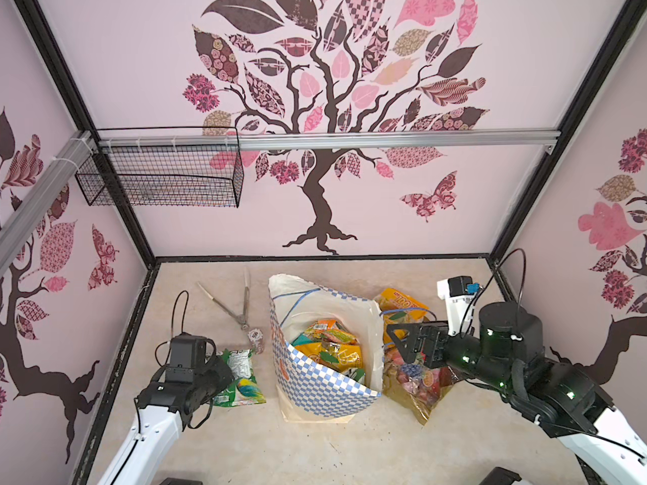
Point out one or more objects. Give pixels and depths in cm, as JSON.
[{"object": "black wire basket", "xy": [151, 177], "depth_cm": 124.1}, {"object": "metal tongs", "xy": [244, 324], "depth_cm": 105.7}]
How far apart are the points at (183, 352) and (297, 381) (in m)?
0.25
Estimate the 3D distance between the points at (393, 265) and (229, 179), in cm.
63.3
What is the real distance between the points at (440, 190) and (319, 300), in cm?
53.8
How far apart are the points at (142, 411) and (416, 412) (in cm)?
59.1
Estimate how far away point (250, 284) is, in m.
1.16
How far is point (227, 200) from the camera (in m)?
0.89
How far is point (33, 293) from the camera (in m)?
0.76
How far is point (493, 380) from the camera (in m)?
0.51
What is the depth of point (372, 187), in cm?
109.1
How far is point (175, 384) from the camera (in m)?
0.60
